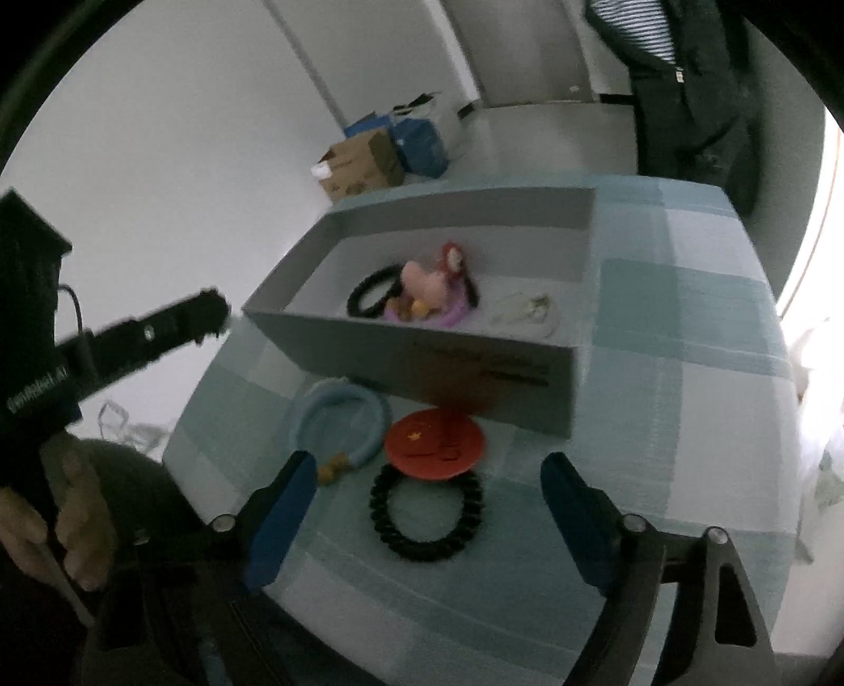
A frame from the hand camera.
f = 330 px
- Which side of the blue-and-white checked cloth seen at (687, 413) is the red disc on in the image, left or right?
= left
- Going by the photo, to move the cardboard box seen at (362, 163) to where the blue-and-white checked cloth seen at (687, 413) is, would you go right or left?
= right
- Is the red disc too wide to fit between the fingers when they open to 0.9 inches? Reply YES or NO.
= YES.
